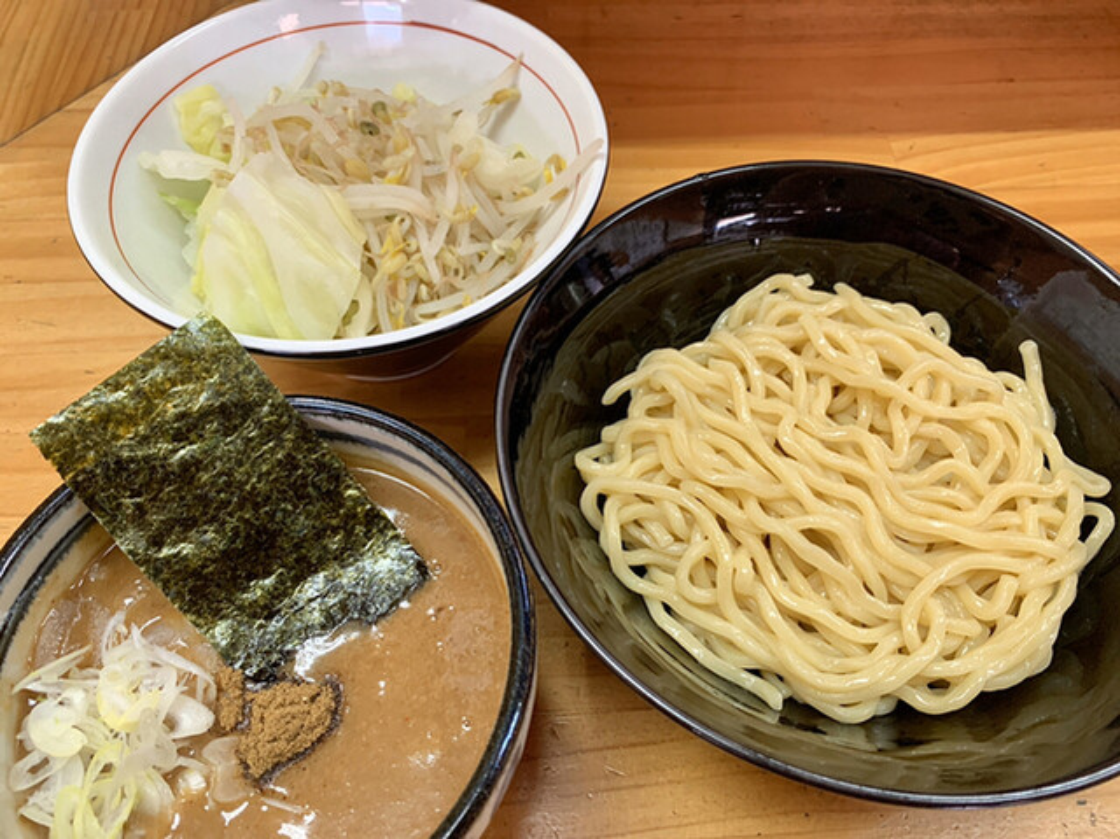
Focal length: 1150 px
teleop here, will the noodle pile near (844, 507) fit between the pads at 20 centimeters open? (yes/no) Yes
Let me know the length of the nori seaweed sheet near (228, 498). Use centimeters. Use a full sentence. Measured end to end, the nori seaweed sheet near (228, 498) is approximately 10 centimeters.
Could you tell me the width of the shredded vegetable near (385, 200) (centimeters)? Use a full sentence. The real-world width of the shredded vegetable near (385, 200) is close to 14 centimeters.
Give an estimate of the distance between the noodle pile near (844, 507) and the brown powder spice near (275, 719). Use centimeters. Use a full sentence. The real-world distance between the noodle pile near (844, 507) and the brown powder spice near (275, 719) is approximately 18 centimeters.
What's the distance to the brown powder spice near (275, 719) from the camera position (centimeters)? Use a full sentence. The brown powder spice near (275, 719) is at a depth of 30 centimeters.
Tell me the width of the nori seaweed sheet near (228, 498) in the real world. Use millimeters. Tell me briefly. The nori seaweed sheet near (228, 498) is roughly 62 millimeters across.
